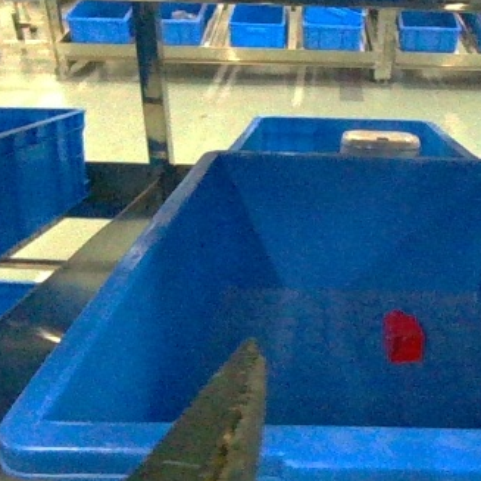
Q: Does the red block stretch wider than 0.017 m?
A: Yep
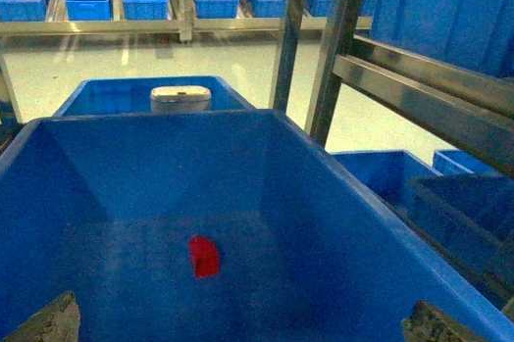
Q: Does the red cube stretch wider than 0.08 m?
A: Nope
